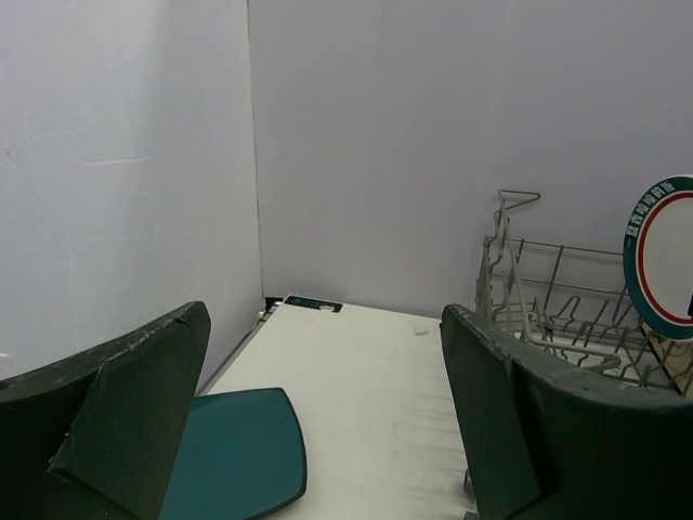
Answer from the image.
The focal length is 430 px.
L/R of the teal-rimmed round plate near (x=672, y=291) w.r.t. gripper	right
